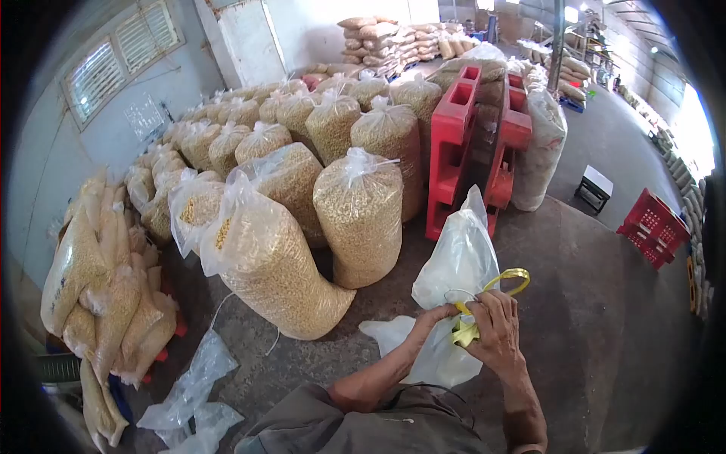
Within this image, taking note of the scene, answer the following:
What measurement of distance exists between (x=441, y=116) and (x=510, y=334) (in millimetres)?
914

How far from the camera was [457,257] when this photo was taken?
0.384 meters

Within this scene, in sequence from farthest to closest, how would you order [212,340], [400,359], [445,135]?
[212,340] → [445,135] → [400,359]

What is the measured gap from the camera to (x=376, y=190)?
1.013 m

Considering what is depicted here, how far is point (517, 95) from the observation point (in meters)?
1.015

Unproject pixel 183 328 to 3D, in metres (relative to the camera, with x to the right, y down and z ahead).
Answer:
(-1.755, 0.970, 1.586)

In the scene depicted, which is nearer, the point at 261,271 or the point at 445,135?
the point at 261,271

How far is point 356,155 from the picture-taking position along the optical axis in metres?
1.021

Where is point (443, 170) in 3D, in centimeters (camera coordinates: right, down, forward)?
(46.8, -34.4, 131.1)

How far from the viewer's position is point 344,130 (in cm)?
152.1

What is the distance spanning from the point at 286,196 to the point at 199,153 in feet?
5.274

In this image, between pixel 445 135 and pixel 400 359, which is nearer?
pixel 400 359

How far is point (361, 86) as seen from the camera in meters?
1.707

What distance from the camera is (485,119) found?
72.30 inches

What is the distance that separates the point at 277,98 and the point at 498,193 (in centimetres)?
206.0

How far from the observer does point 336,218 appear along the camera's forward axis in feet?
3.187

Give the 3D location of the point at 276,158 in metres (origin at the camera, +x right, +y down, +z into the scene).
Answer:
(-0.556, -0.432, 1.341)

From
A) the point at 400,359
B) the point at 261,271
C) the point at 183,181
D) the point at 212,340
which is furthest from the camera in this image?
the point at 212,340

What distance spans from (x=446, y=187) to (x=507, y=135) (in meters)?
0.453

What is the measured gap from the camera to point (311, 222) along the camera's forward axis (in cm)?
139.6

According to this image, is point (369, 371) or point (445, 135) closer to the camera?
point (369, 371)

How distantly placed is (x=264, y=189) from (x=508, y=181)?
138.1 cm

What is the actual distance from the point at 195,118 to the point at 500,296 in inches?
161.34
